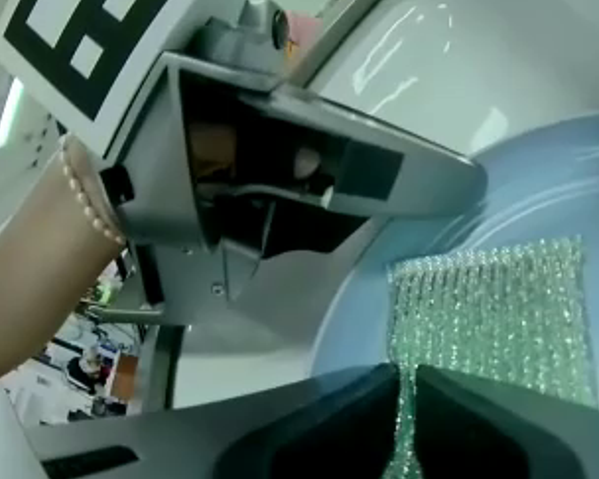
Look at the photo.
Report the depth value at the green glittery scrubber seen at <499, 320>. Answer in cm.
That's 9.7 cm.

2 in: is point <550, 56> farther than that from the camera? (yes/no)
Yes.

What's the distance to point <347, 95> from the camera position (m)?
Maybe 0.183 m.

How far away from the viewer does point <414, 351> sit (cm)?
11.1 cm, roughly.

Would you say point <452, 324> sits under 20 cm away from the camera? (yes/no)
Yes.

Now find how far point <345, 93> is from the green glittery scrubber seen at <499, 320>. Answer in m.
About 0.165 m apart.

